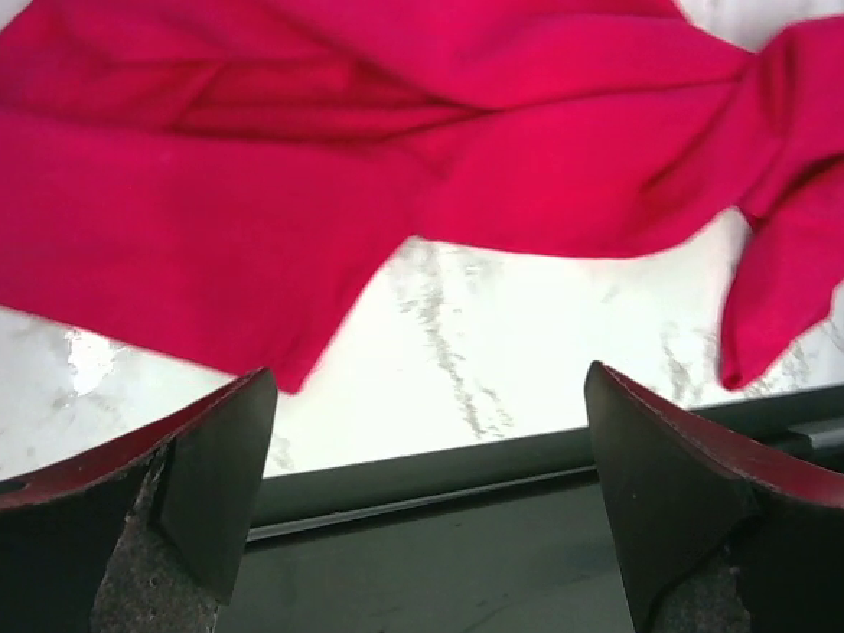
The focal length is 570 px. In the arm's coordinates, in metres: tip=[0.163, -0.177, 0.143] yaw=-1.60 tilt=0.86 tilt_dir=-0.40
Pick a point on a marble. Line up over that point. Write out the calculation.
Marble: pixel (465, 346)
Where the gripper would land: (323, 328)
Gap right in the picture ~ 0.076 m
Gap up in the picture ~ -0.015 m
Picture right, in the arm's axes = (cos(yaw), sin(yaw)) = (cos(-1.60), sin(-1.60)) = (-0.029, -1.000)
Picture up, in the arm's axes = (-sin(yaw), cos(yaw)) = (1.000, -0.029)
Move = gap right * picture right + gap up * picture up = 0.076 * (-0.029, -1.000) + (-0.015) * (1.000, -0.029) = (-0.017, -0.076) m
Target = tip + move = (0.163, -0.177) + (-0.017, -0.076) = (0.146, -0.253) m
Distance to move = sqrt((-0.017)**2 + (-0.076)**2) = 0.078 m
Lined up to begin with (within 0.02 m)? 0.078 >= 0.02, so no
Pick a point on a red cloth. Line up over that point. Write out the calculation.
Red cloth: pixel (205, 146)
Where the gripper would land: (323, 328)
Gap right in the picture ~ -0.050 m
Gap up in the picture ~ 0.077 m
Picture right, in the arm's axes = (cos(yaw), sin(yaw)) = (cos(-1.60), sin(-1.60)) = (-0.029, -1.000)
Picture up, in the arm's axes = (-sin(yaw), cos(yaw)) = (1.000, -0.029)
Move = gap right * picture right + gap up * picture up = -0.050 * (-0.029, -1.000) + 0.077 * (1.000, -0.029) = (0.078, 0.048) m
Target = tip + move = (0.163, -0.177) + (0.078, 0.048) = (0.241, -0.129) m
Distance to move = sqrt(0.078**2 + 0.048**2) = 0.092 m
Lined up to begin with (within 0.02 m)? 0.092 >= 0.02, so no
